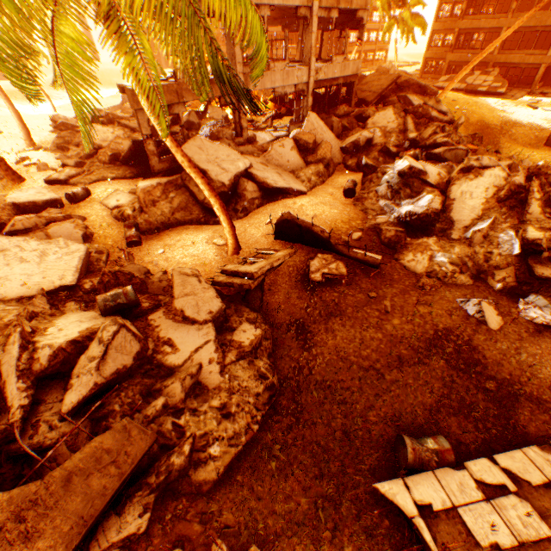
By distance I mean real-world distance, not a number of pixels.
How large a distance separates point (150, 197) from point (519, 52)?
4241 cm

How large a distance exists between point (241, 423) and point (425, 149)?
15.0m

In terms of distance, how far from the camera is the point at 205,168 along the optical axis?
10.7 meters

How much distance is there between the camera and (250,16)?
5773 millimetres

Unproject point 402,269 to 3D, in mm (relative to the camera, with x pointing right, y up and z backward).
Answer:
(4105, 181, -8906)

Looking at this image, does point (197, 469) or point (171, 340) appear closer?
point (197, 469)

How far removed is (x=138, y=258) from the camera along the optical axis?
9.99 meters

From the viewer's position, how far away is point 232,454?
518 centimetres

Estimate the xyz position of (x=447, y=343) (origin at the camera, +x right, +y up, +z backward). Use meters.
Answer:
(4.22, -1.66, -6.77)

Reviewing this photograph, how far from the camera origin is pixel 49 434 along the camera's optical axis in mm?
4480

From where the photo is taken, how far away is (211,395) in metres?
5.77

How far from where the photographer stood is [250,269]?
7211mm

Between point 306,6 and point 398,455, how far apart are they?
1805 centimetres

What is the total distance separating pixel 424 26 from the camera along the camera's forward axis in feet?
95.3

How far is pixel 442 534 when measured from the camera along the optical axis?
4078 millimetres

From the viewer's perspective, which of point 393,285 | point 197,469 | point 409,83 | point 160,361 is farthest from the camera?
point 409,83

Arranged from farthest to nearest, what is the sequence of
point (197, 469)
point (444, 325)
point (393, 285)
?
point (393, 285) → point (444, 325) → point (197, 469)

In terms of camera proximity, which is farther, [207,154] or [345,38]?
[345,38]

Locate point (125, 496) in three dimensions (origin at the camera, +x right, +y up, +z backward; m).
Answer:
(-2.34, -3.43, -4.29)

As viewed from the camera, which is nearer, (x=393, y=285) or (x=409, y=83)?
(x=393, y=285)

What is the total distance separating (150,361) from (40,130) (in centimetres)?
2991

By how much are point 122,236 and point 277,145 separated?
8.29 meters

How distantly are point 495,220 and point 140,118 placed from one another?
1305cm
